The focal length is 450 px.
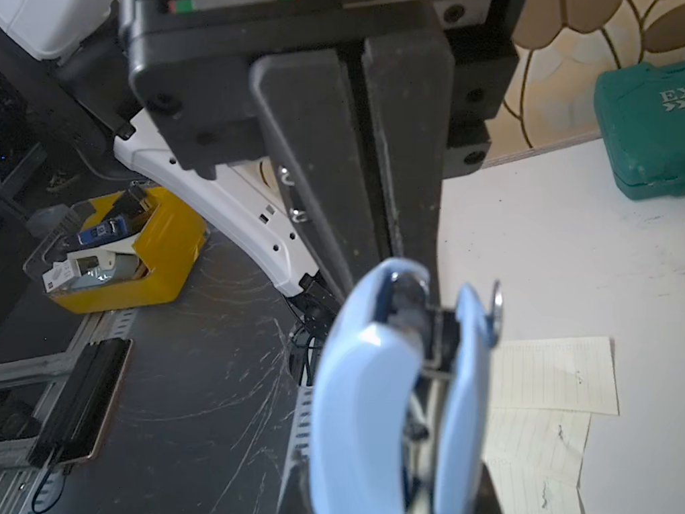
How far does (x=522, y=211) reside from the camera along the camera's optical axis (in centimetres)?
55.9

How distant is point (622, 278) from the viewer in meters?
0.45

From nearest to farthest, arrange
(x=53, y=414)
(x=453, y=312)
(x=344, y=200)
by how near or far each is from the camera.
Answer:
(x=453, y=312) → (x=344, y=200) → (x=53, y=414)

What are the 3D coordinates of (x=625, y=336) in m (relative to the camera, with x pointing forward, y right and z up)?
(0.416, 0.274, -0.071)

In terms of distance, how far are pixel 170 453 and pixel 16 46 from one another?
17.21 inches

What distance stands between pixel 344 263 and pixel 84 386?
0.72 m

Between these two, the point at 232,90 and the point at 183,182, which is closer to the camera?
the point at 232,90

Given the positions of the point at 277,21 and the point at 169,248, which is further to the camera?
the point at 169,248

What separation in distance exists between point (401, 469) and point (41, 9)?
314 millimetres

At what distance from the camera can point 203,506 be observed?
514mm

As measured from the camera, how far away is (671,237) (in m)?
0.45

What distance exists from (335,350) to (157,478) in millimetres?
592

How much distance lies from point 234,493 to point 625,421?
0.40m

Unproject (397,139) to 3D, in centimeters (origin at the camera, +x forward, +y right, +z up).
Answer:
(9.4, 1.2, 2.3)

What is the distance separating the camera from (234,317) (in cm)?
67.0

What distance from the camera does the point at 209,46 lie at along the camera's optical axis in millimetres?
98

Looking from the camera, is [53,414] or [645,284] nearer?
[645,284]

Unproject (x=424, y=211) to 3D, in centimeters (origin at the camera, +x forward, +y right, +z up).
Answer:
(9.4, 1.8, 0.9)

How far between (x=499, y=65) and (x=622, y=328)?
0.40m

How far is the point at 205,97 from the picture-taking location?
0.344 ft

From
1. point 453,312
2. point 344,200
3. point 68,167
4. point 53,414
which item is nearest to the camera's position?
point 453,312

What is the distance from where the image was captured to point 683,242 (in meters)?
0.44

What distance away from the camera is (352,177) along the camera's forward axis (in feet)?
0.31
